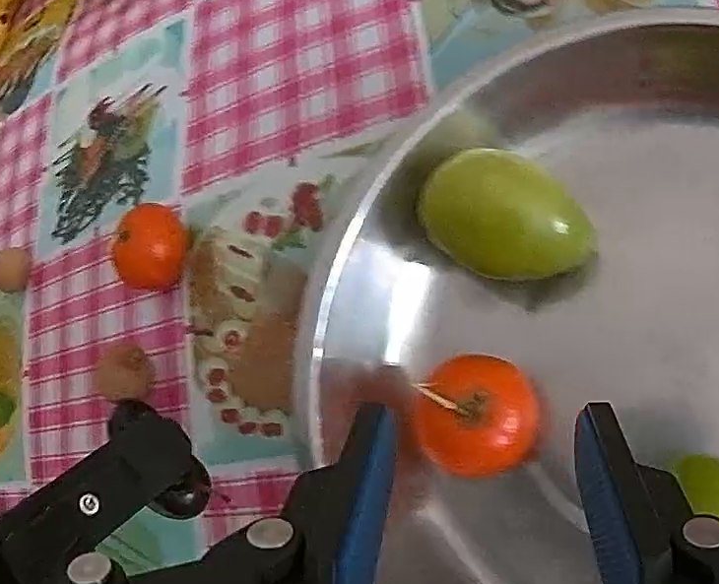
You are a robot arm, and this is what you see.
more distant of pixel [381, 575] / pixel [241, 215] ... pixel [241, 215]
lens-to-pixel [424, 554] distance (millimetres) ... 182
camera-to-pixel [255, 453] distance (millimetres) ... 231
